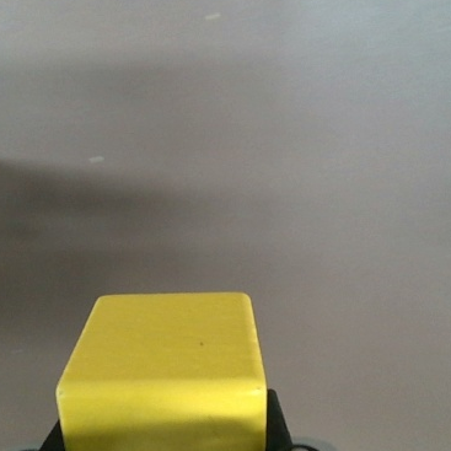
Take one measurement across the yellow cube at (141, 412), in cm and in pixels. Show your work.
True span ~ 5.4 cm
Edge pixels: (59, 412), (264, 412)
Span in the image = 264 - 59 = 205 px
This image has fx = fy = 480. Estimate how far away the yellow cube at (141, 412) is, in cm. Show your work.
Distance = focal length * true span / span in the image = 480 * 5.4 / 205 = 12.6 cm
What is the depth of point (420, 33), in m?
0.350
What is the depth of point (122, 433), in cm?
12.5
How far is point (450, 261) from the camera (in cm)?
41.8
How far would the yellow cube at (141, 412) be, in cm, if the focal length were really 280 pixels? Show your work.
Distance = focal length * true span / span in the image = 280 * 5.4 / 205 = 7.4 cm
